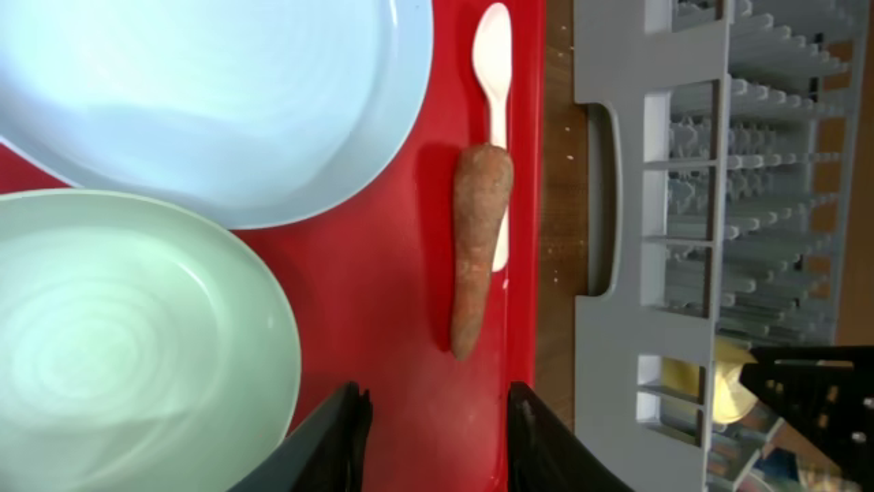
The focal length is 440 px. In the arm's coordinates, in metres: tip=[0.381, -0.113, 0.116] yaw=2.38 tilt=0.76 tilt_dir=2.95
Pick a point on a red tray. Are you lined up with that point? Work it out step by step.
Red tray: pixel (359, 261)
Spot straight below the gripper: (289, 324)
Offset right in the picture ≈ 0.053 m
Offset up in the picture ≈ 0.016 m
Picture right, in the arm's axes = (cos(yaw), sin(yaw)) = (cos(2.38), sin(2.38)) = (-0.724, 0.690)
Picture up, in the arm's axes = (-sin(yaw), cos(yaw)) = (-0.690, -0.724)
Move = offset right × picture right + offset up × picture up = 0.053 × (-0.724, 0.690) + 0.016 × (-0.690, -0.724) = (-0.049, 0.025) m
New position = tip + move = (0.381, -0.113) + (-0.049, 0.025) = (0.332, -0.088) m
Length of the move = √((-0.049)² + 0.025²) = 0.055 m
Lined up (within 0.02 m)? 0.055 ≥ 0.02, so no
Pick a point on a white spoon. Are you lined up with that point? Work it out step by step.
White spoon: pixel (493, 41)
Spot straight below the gripper: (289, 324)
Offset right in the picture ≈ 0.136 m
Offset up in the picture ≈ 0.144 m
Picture right, in the arm's axes = (cos(yaw), sin(yaw)) = (cos(2.38), sin(2.38)) = (-0.724, 0.690)
Picture up, in the arm's axes = (-sin(yaw), cos(yaw)) = (-0.690, -0.724)
Move = offset right × picture right + offset up × picture up = 0.136 × (-0.724, 0.690) + 0.144 × (-0.690, -0.724) = (-0.198, -0.010) m
New position = tip + move = (0.381, -0.113) + (-0.198, -0.010) = (0.183, -0.123) m
Length of the move = √((-0.198)² + (-0.010)²) = 0.198 m
Lined up (within 0.02 m)? 0.198 ≥ 0.02, so no
